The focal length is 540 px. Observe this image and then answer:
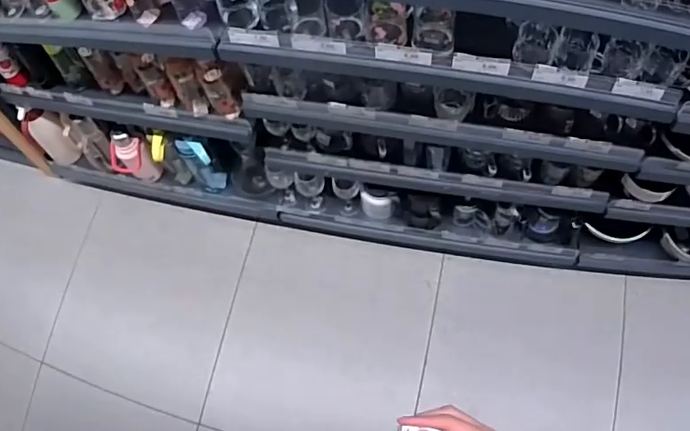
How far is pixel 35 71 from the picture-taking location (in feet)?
4.199

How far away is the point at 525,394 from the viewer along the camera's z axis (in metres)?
1.487

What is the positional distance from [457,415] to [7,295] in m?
1.846

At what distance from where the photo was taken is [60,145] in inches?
64.03

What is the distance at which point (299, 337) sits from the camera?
1591 millimetres

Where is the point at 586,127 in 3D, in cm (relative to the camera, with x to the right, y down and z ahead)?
(50.9, -17.1, 104.4)

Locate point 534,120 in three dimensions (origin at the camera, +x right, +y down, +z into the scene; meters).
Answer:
(0.386, -0.186, 1.042)

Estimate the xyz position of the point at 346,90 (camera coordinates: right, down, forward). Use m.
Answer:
(0.004, -0.266, 1.127)

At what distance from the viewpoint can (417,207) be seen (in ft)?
4.733

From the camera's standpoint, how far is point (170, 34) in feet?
3.304

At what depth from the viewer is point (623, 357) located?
1.470m

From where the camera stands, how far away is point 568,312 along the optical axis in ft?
5.061

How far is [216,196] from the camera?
1692 mm
